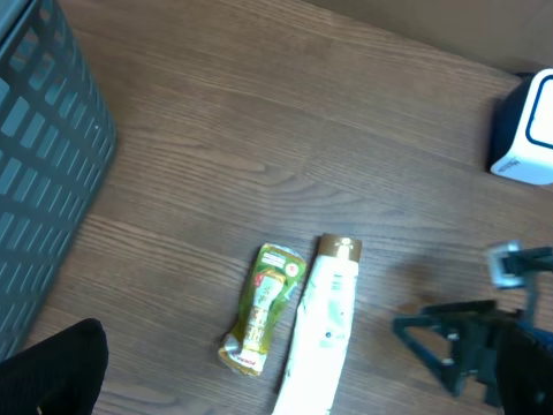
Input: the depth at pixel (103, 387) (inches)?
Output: Approximately 16.1 inches
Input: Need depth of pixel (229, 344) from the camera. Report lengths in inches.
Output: Approximately 15.0 inches
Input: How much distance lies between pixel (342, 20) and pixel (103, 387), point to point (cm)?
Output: Approximately 55.4 centimetres
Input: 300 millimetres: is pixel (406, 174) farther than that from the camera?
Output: Yep
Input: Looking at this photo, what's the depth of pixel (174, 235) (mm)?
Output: Approximately 448 millimetres
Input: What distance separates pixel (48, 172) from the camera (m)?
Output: Approximately 0.311 metres
